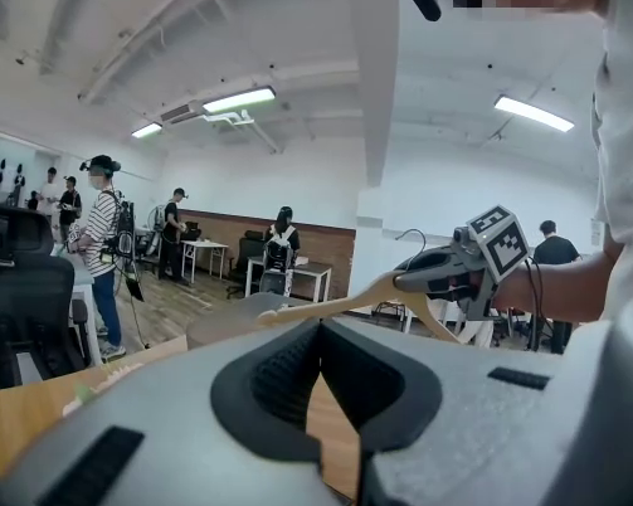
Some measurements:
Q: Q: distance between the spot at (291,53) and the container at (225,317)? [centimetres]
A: 280
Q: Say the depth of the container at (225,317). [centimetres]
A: 47
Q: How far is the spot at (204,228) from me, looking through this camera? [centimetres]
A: 393
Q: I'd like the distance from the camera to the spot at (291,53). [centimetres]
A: 155
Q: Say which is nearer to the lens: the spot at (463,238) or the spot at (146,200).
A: spot at (463,238)
